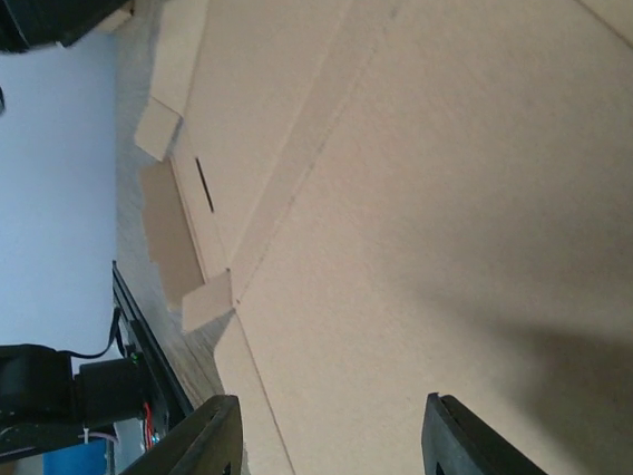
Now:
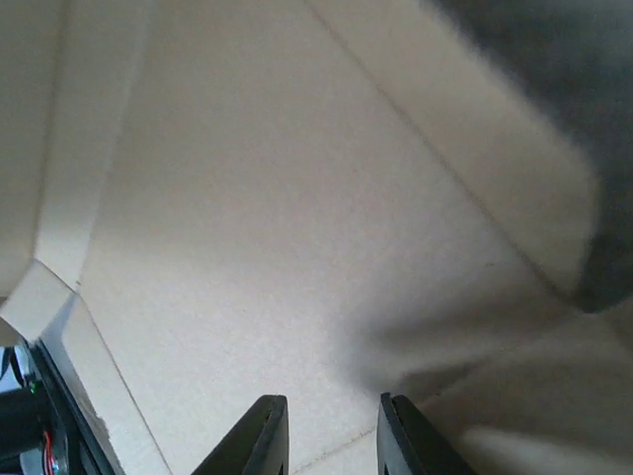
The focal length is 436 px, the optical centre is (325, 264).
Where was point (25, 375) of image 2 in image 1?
[126, 345]
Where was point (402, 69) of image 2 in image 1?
out of view
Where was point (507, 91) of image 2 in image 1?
out of view
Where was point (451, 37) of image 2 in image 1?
out of view
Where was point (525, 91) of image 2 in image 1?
out of view
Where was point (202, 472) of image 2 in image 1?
on the gripper
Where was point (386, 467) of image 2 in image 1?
on the gripper
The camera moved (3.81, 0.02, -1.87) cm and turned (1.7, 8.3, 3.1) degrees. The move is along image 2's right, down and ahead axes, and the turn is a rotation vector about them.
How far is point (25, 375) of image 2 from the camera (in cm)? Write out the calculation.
Same point in image 1: (126, 345)
Lens distortion: small
Without the rotation = (126, 345) rotated by (-1.7, -8.3, -3.1) degrees = (48, 379)
Disparity in x = 48 - 25 = 23 px
Pixels from centre = 48 - 325 = -277 px
Depth = (focal length · move right - pixels from centre · move ahead) / disparity = (436 · 3.81 - (-277) · (-1.87)) / 23 = (1661.16 - 517.99) / 23 = 1143.17 / 23 = 49.7 cm
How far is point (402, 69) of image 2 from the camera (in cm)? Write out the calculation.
Same point in image 1: out of view, so can't triangulate
Estimated depth ≈ 9.3 cm
